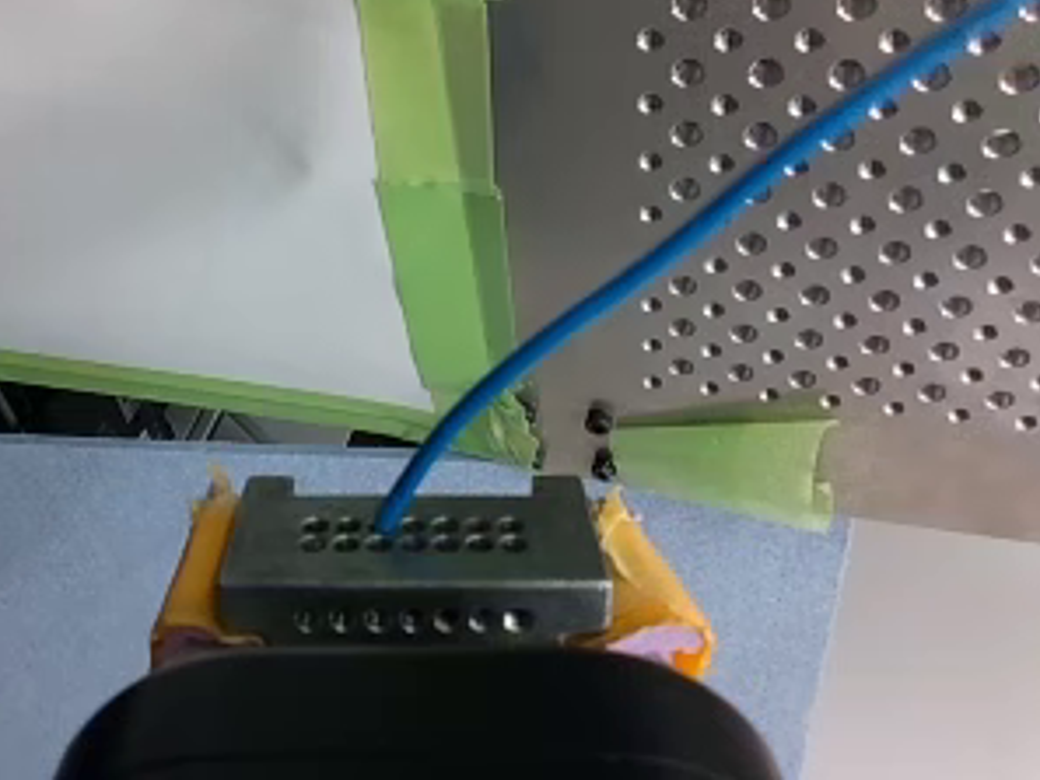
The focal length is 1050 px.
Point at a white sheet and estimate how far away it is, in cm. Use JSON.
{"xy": [117, 127], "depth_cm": 38.4}
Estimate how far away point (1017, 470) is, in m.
0.368
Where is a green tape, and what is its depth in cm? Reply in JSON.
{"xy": [737, 466], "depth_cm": 39.8}
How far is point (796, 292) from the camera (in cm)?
33.7
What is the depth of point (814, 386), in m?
0.366
